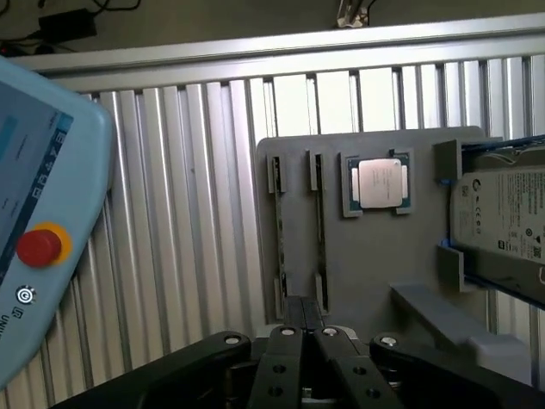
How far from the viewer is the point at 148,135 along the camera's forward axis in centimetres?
31.8

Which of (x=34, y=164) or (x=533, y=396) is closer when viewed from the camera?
(x=533, y=396)

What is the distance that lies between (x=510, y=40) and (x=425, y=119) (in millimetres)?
107

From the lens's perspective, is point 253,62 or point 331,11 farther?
point 331,11

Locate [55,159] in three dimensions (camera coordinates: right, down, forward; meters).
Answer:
(-0.182, -0.038, 0.282)

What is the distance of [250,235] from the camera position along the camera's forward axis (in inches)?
12.63

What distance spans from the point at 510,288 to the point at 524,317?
13.0 centimetres

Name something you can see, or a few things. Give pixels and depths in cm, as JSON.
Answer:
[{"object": "grey holder", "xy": [377, 283], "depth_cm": 31.5}]

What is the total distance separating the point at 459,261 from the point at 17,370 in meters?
0.40

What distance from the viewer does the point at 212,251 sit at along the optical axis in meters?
0.32

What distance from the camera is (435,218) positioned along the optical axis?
31.2 cm

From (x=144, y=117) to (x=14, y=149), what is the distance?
10.9 cm

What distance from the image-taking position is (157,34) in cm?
115.7

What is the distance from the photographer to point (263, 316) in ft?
1.06

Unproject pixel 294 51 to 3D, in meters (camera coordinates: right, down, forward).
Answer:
(0.020, -0.142, 0.314)

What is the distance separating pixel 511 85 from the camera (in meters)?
0.32

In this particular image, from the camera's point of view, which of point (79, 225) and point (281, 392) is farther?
point (79, 225)

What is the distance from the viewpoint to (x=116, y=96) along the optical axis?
31.7 cm
